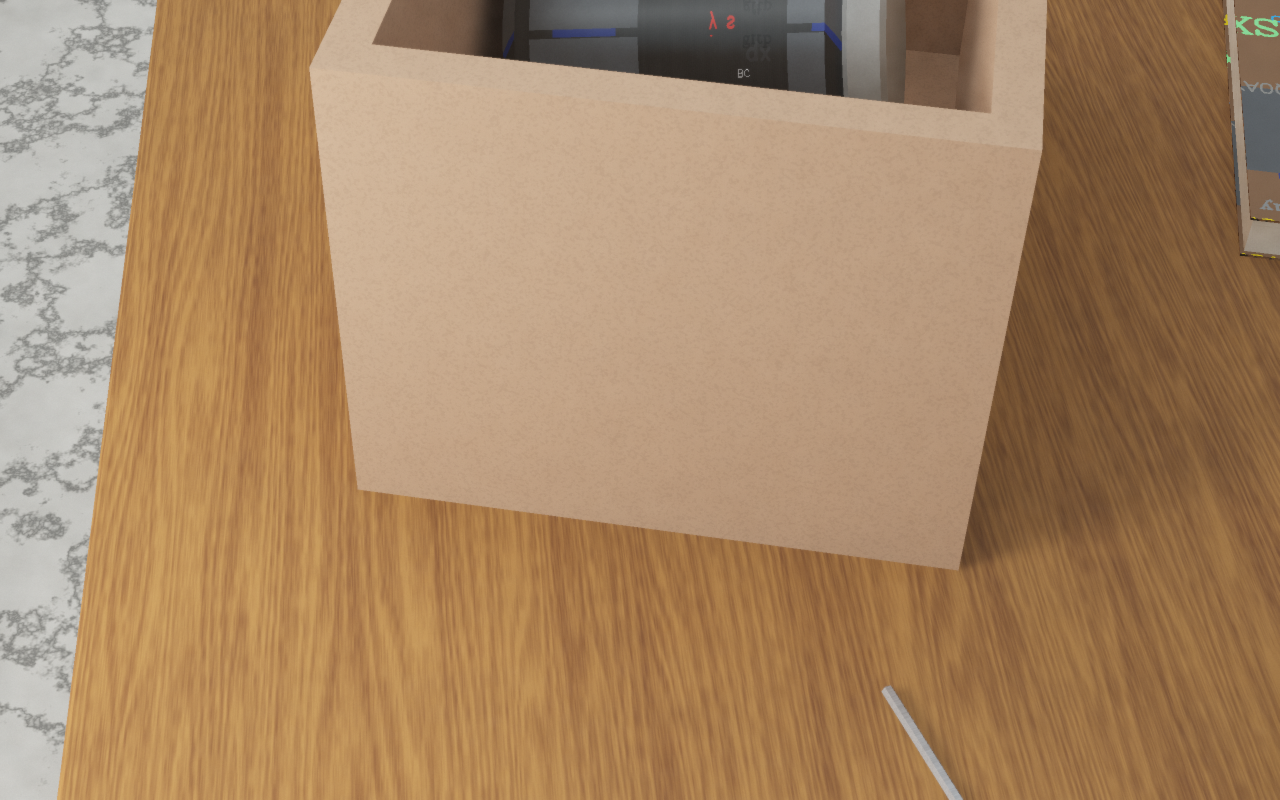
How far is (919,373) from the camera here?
0.596m

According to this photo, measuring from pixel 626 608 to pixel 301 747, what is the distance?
0.363 ft

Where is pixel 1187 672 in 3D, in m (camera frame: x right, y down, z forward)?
(0.170, 0.084, 0.625)

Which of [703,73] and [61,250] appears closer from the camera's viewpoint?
[703,73]

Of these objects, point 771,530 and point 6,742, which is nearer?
point 771,530

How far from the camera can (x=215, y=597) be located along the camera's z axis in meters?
0.638

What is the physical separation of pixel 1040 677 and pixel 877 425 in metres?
0.094

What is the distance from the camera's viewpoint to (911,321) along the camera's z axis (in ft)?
1.910

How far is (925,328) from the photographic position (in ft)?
1.913

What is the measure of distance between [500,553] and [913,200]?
18.9cm

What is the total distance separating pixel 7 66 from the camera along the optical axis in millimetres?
1887

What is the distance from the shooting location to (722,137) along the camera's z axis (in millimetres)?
547

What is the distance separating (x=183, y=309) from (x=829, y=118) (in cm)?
29.4

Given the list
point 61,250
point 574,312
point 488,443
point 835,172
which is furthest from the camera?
point 61,250

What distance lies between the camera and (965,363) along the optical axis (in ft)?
1.936

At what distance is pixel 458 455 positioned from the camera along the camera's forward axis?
2.143 feet

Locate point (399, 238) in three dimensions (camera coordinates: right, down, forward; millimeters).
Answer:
(-71, -47, 592)

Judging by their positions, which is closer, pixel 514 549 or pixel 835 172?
pixel 835 172

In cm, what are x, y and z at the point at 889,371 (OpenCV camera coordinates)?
(7.4, -0.8, 59.7)

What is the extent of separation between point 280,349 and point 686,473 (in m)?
0.169

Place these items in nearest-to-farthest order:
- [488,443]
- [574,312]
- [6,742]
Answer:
[574,312], [488,443], [6,742]

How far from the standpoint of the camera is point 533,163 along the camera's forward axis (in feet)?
1.851
